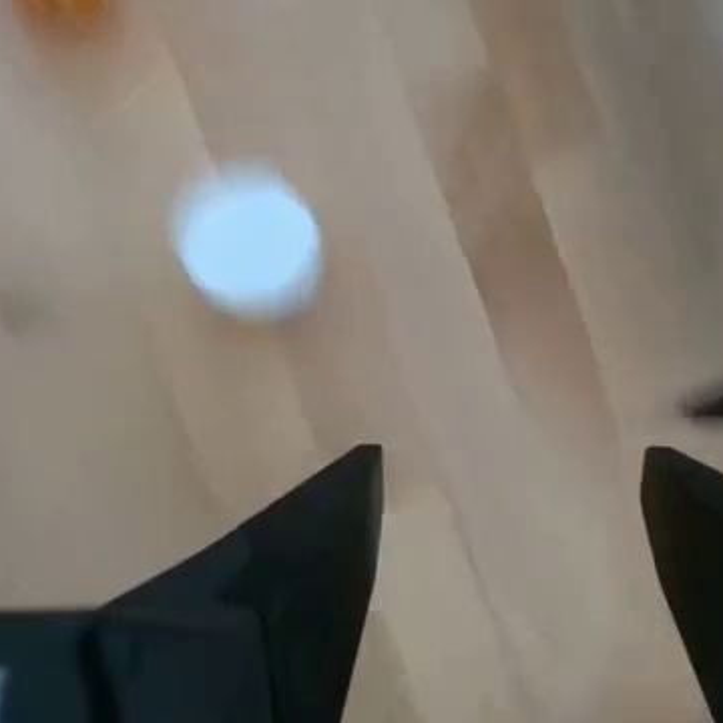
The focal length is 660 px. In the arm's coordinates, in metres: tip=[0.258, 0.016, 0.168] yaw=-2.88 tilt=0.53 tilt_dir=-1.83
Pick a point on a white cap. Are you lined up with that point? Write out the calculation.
White cap: at (246, 229)
Going straight down, the gripper lands at: (365, 445)
Gap right in the image ≈ -0.049 m
Gap up in the image ≈ 0.072 m
Image right, in the arm's axes = (cos(yaw), sin(yaw)) = (cos(-2.88), sin(-2.88)) = (-0.966, -0.259)
Image up, in the arm's axes = (-sin(yaw), cos(yaw)) = (0.259, -0.966)
Move = gap right · image right + gap up · image up = -0.049 · (-0.966, -0.259) + 0.072 · (0.259, -0.966) = (0.066, -0.057) m
New position = tip + move = (0.258, 0.016) + (0.066, -0.057) = (0.324, -0.041) m
Distance to move = √(0.066² + (-0.057)²) = 0.087 m
Lined up (within 0.02 m)? 0.087 ≥ 0.02, so no
